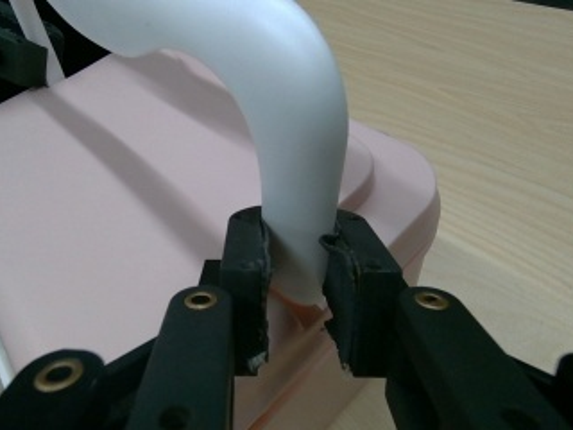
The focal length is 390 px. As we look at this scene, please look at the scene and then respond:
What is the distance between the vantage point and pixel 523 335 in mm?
245

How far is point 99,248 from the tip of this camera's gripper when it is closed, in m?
0.067

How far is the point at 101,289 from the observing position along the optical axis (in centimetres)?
11.0

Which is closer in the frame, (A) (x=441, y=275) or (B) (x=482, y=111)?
(A) (x=441, y=275)

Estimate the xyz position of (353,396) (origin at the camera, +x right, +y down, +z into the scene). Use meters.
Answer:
(0.039, 0.107, 0.232)

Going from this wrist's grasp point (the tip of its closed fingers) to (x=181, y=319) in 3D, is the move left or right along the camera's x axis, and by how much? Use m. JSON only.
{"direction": "left", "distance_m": 0.018}

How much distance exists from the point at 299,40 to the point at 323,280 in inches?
2.18

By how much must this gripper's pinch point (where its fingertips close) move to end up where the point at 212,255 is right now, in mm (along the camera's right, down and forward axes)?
(-24, 6, 6)

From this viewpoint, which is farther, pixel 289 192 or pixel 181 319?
pixel 289 192

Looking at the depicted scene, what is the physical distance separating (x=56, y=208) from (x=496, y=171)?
1.016ft

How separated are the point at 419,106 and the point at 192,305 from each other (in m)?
0.361

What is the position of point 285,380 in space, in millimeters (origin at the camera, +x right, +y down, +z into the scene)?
(0, 45, 107)

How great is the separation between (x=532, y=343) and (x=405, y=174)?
6.05 inches

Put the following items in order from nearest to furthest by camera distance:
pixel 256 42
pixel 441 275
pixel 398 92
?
pixel 256 42 < pixel 441 275 < pixel 398 92

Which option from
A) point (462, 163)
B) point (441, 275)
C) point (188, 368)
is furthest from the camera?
point (462, 163)

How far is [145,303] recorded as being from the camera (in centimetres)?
10.3

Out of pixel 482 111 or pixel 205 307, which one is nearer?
pixel 205 307

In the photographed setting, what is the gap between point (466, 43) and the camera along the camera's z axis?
0.421 meters

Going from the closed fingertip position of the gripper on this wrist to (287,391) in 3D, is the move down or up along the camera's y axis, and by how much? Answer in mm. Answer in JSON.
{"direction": "down", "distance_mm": 45}

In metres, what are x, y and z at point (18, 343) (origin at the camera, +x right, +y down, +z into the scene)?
(-0.071, 0.034, 0.098)

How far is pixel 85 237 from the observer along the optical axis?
5.34 inches

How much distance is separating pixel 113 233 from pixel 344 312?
9.2 centimetres

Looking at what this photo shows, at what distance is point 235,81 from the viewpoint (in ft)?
0.264

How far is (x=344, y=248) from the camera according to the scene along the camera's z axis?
0.279ft

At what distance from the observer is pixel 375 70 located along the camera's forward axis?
0.420m

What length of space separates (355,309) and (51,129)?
179 millimetres

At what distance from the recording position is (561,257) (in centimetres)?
26.9
